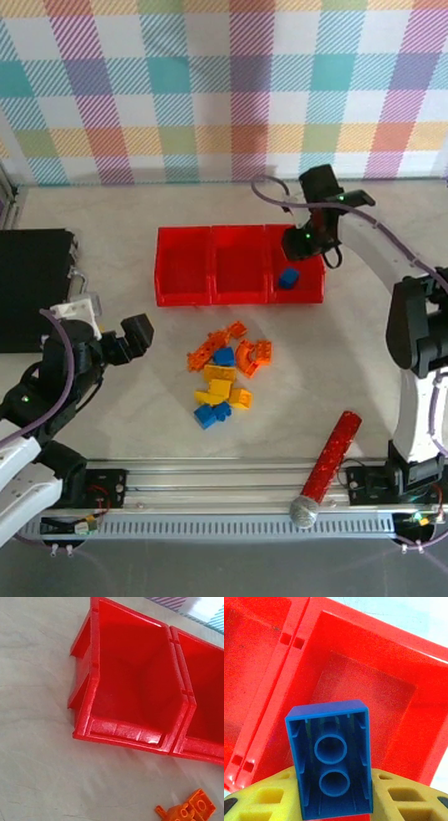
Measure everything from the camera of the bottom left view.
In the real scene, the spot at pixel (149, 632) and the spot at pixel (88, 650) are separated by 106 mm, point to point.
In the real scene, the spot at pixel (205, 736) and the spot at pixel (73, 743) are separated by 221 mm, point to point.
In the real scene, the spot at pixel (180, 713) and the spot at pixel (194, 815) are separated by 126 mm, point to point.
